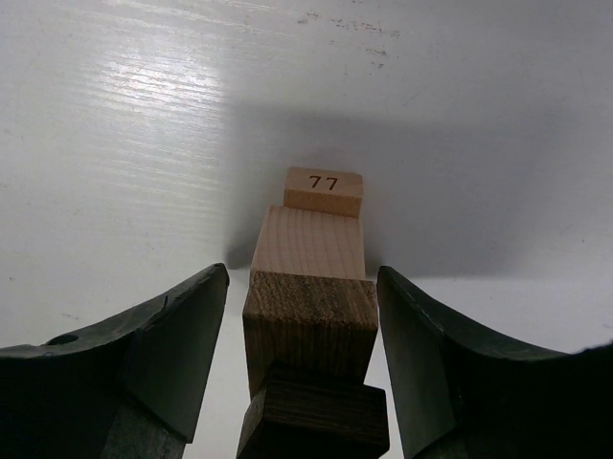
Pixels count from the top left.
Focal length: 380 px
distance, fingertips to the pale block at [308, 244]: 4.9 centimeters
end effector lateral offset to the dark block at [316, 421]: right: 0.6 centimeters
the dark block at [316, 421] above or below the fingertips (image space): below
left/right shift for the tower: right: 0.5 centimeters
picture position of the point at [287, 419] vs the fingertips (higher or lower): lower
